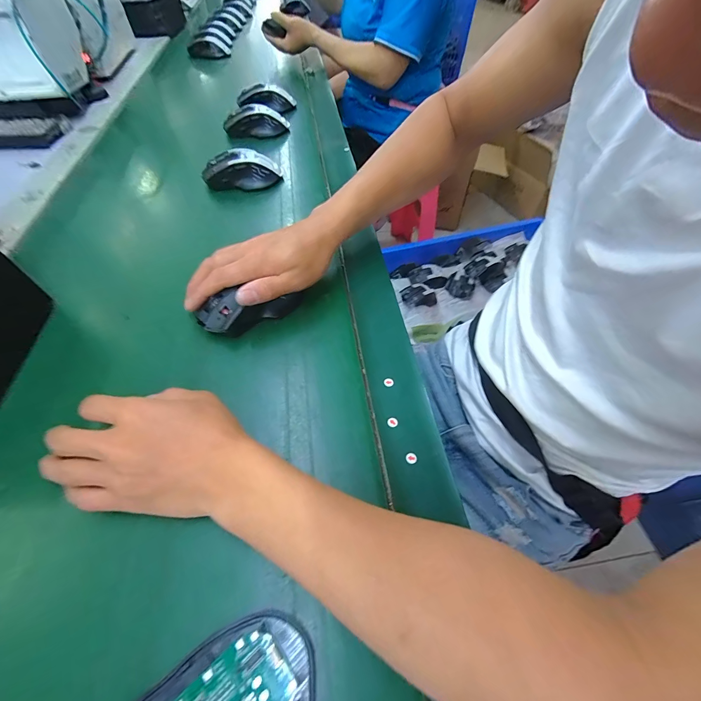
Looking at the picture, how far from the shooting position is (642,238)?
0.658 feet

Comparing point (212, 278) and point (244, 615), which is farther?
point (212, 278)

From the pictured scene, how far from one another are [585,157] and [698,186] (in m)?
0.081

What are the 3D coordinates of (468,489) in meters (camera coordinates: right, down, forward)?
(0.144, 0.169, 0.394)

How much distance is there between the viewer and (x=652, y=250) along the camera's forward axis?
0.648 feet

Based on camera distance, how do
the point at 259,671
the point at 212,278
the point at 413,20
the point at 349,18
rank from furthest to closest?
the point at 349,18, the point at 413,20, the point at 212,278, the point at 259,671

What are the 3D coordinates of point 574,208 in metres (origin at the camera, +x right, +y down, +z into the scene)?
(0.173, -0.110, 0.249)

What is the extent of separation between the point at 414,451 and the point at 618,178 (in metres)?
0.229

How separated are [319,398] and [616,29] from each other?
1.017ft

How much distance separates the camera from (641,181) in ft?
0.630

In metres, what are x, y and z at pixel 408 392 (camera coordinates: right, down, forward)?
(0.051, 0.037, 0.284)

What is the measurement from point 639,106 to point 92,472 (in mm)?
403

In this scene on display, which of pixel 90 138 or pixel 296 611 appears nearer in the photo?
pixel 296 611

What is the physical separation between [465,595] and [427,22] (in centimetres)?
104.2

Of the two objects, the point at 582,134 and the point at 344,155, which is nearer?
the point at 582,134

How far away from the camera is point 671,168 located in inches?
6.96

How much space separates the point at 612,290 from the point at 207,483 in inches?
12.23

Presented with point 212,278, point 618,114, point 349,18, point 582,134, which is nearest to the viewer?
point 618,114

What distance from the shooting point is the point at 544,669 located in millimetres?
139

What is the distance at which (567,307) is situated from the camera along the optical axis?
29.3 cm

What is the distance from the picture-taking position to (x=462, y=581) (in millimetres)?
157

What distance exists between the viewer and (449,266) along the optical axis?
950mm

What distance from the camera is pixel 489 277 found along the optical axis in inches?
35.24
